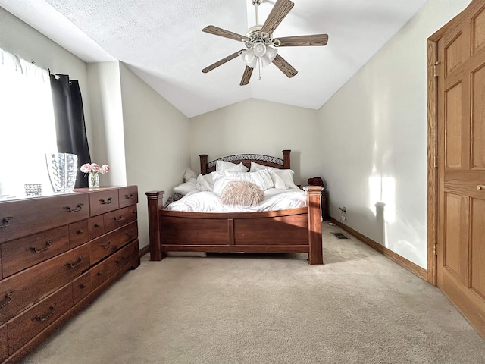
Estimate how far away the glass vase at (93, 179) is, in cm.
213.5
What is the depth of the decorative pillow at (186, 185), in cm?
371.1
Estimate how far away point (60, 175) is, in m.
1.673
